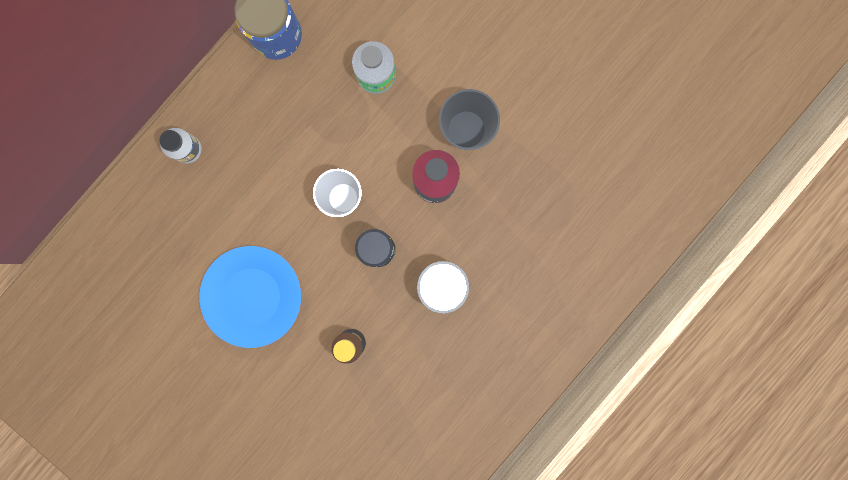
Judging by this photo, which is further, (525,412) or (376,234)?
(525,412)

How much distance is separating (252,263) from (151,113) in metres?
0.901

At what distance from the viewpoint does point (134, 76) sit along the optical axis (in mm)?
1938

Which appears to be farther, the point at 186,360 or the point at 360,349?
the point at 186,360

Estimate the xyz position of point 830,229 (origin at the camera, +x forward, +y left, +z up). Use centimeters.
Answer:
(218.0, -95.1, 2.5)

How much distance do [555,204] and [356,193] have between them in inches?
12.05

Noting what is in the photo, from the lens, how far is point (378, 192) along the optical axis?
4.703 feet

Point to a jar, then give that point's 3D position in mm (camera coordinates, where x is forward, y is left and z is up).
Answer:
[269, 26], at (1297, 215, 297)

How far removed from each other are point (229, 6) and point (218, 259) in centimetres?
88.8

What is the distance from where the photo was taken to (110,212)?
1.432 metres

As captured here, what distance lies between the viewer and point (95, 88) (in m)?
1.823

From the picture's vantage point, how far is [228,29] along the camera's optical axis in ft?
7.195

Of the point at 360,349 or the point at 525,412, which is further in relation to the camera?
the point at 525,412

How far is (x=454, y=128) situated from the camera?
1432 mm

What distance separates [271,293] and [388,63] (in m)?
0.391

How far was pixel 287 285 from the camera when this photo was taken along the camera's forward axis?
1418 mm

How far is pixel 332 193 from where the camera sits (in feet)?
4.690

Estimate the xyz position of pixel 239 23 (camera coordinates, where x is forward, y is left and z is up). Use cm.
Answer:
(129.8, 25.7, 30.2)
